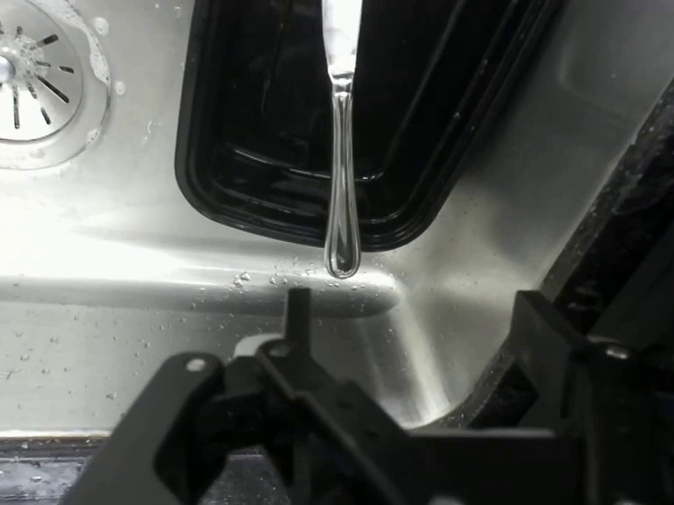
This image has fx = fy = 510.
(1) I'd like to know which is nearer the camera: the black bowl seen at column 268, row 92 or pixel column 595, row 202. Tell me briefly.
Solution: That would be pixel column 595, row 202.
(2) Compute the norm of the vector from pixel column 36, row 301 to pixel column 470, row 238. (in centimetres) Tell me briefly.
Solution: I'd say 27.0 cm.
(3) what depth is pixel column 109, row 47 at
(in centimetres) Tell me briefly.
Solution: 27.7 cm or so.
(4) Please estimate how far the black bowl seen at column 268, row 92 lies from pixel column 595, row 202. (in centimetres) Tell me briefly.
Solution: Approximately 17.8 cm.
